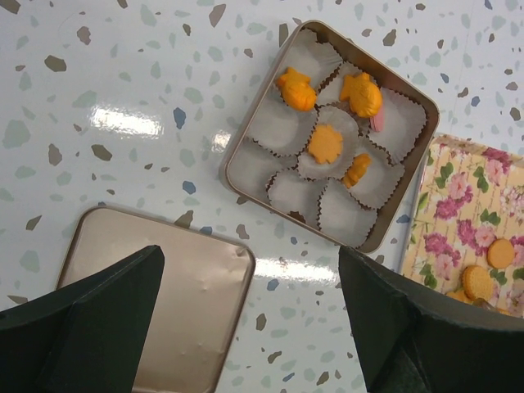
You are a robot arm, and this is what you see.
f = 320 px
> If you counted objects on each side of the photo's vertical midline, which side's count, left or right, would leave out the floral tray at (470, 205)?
left
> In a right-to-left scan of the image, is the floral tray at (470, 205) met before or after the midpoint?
before
